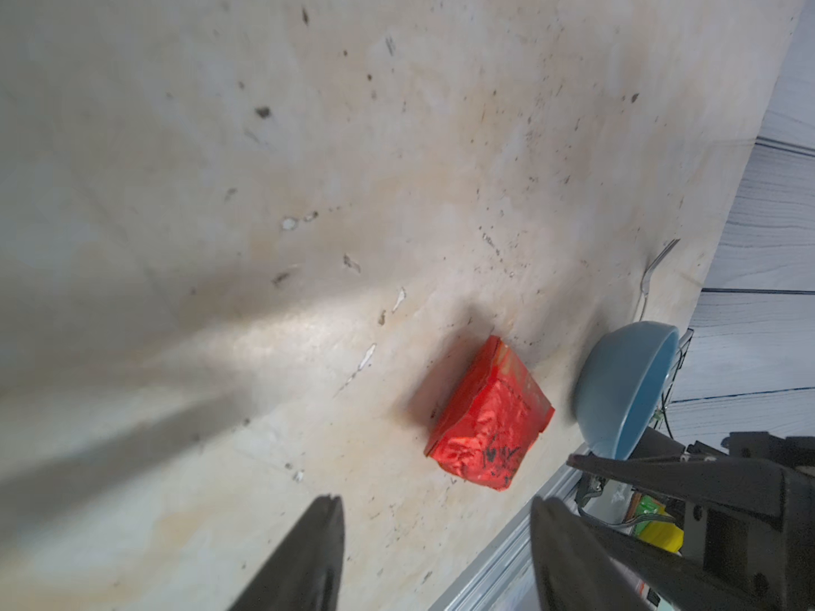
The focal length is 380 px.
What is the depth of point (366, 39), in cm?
9.4
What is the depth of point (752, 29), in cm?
32.8
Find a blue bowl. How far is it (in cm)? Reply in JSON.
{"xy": [630, 361], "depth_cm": 27.5}
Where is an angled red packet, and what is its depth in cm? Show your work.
Pixel: (498, 412)
Edge pixels: (459, 476), (526, 367)
Size in the image = sqrt((526 - 459)**2 + (476 - 367)**2) = 128 px
True size ~ 5.3 cm
Depth = focal length * true size / size in the image = 380 * 5.3 / 128 = 15.7 cm
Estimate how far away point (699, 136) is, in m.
0.32
